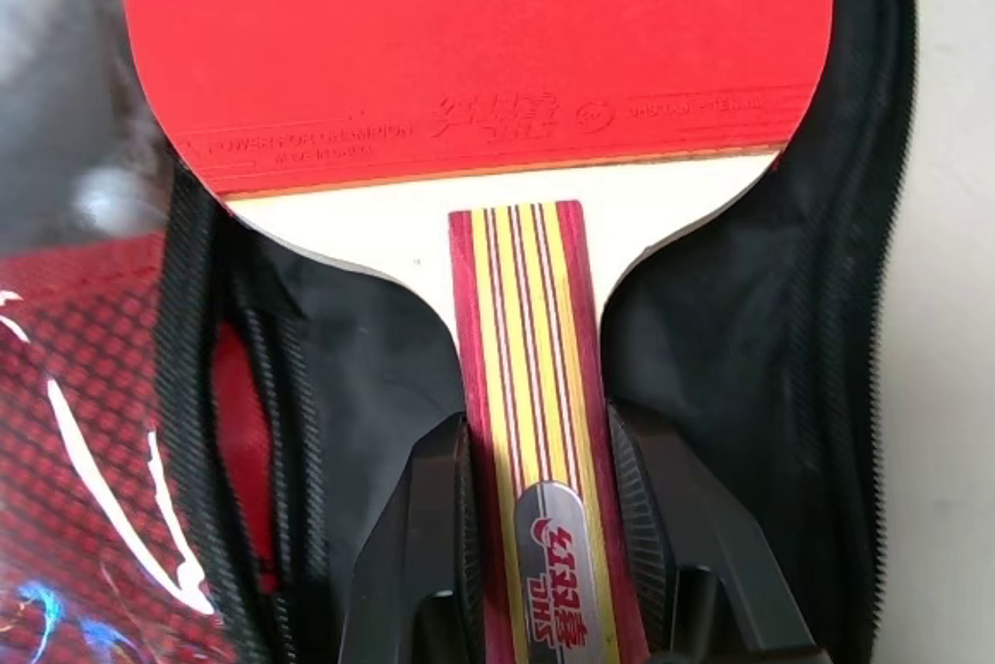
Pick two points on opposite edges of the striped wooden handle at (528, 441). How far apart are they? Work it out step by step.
Actual span ≈ 2.4 cm
Endpoints: (480, 449), (606, 430)
Span in the image = √((606 - 480)² + (449 - 430)²) = 127 px
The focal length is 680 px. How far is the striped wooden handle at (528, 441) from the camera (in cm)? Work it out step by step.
Depth = focal length · actual span / span in the image = 680 · 2.4 / 127 = 12.9 cm
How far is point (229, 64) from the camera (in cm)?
13.3
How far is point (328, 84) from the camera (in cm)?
13.5
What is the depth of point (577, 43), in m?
0.137
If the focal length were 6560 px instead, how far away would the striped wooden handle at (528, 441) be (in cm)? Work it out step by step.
Depth = focal length · actual span / span in the image = 6560 · 2.4 / 127 = 124.0 cm
